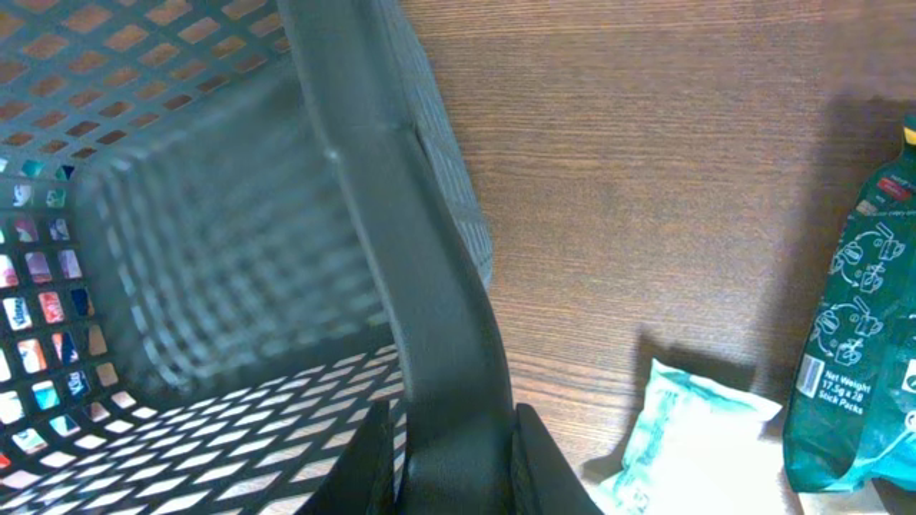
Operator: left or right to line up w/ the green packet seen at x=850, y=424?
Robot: Right.
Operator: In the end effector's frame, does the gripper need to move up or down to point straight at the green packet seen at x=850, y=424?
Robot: Down.
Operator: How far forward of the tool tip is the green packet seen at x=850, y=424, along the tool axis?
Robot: 5.0 in.
